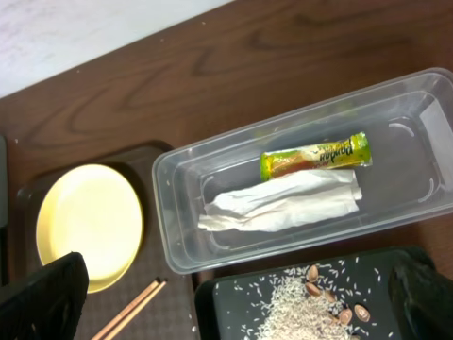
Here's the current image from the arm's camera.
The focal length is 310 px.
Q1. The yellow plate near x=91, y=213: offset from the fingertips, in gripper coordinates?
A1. In the gripper's own frame, the offset from the fingertips to the yellow plate near x=91, y=213 is 22.4 centimetres left, 18.9 centimetres down and 32.8 centimetres forward.

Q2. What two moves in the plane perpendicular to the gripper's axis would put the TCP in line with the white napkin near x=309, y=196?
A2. In the end effector's frame, pointing the fingers straight at the white napkin near x=309, y=196 calls for a shift of 8.6 centimetres right and 10.8 centimetres down.

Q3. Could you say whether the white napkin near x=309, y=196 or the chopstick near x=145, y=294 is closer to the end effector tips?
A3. Given the white napkin and the chopstick near x=145, y=294, the closer one to the gripper is the white napkin.

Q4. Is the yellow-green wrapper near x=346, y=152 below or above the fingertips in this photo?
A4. The yellow-green wrapper near x=346, y=152 appears above the fingertips in the photo.

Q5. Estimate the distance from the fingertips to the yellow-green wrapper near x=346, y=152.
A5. Measured at the fingertips, my distance to the yellow-green wrapper is 30.5 centimetres.

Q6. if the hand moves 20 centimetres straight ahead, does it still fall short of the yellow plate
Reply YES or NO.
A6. YES

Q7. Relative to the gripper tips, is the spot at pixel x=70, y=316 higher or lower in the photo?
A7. The spot at pixel x=70, y=316 is lower in the photo.

